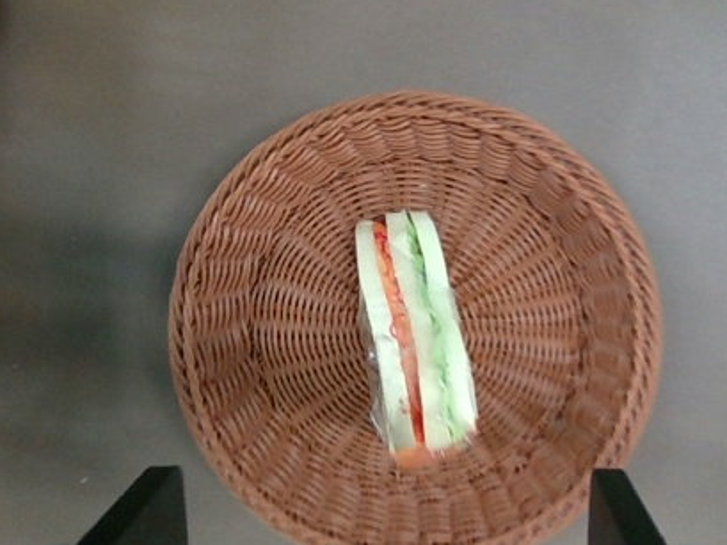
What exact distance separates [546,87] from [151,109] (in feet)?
0.842

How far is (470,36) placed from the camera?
1.411 feet

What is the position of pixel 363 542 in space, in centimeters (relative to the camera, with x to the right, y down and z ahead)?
(0.1, 16.9, 43.8)

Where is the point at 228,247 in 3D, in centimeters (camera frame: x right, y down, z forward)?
(-8.1, -1.6, 43.5)

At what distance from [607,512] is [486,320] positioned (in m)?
0.312

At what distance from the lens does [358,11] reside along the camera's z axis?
1.436 feet

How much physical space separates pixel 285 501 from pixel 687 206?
319 mm

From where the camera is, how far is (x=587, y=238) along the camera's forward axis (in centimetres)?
40.4

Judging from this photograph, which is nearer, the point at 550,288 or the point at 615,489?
the point at 615,489

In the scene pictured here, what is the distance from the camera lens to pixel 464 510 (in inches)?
17.33

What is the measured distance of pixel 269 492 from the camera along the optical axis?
1.452ft

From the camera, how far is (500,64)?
43.0cm

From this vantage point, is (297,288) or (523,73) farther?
(297,288)

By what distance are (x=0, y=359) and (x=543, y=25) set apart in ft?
1.407

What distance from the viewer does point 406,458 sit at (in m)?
0.357

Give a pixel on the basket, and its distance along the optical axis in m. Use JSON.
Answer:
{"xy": [253, 355], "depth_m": 0.473}

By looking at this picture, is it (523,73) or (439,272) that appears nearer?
(439,272)

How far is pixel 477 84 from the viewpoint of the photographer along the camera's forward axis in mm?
434
